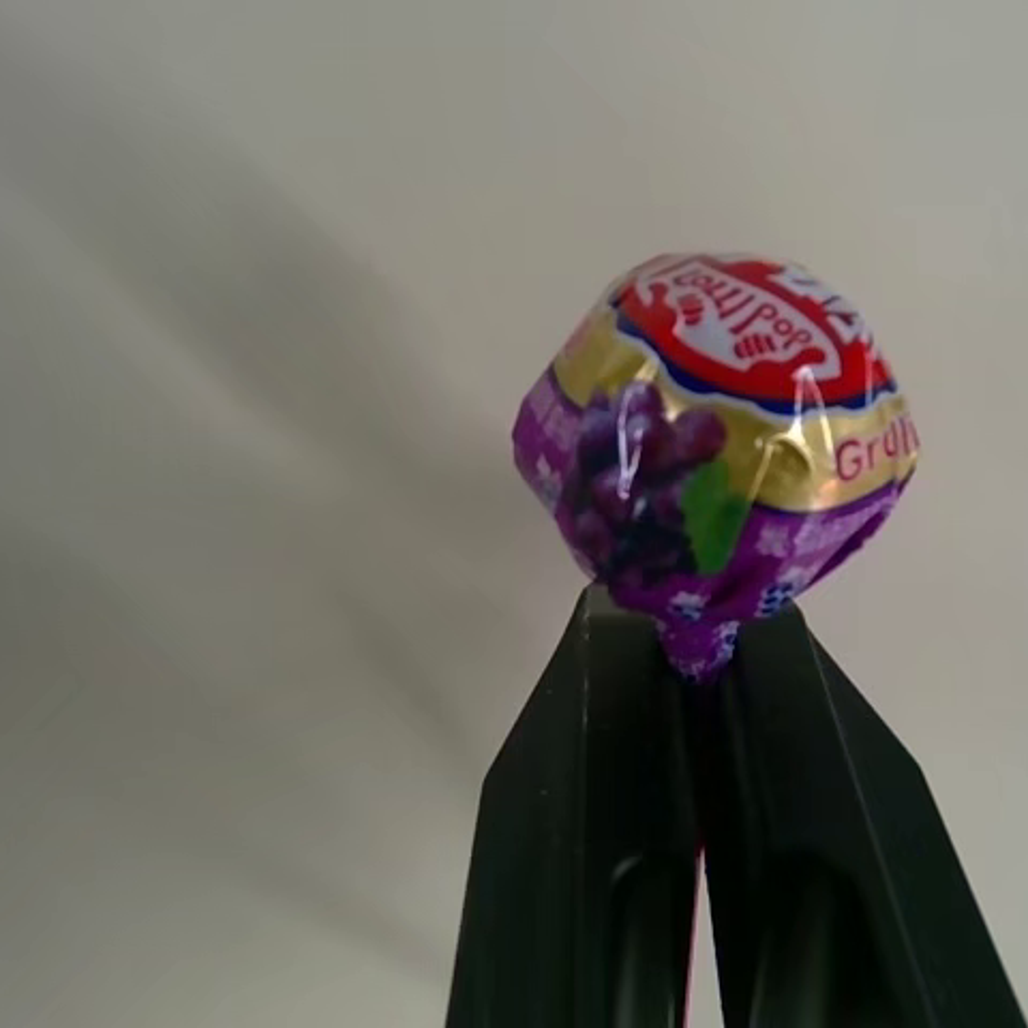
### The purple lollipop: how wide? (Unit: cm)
~3.1 cm

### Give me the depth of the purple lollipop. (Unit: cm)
~6.2 cm

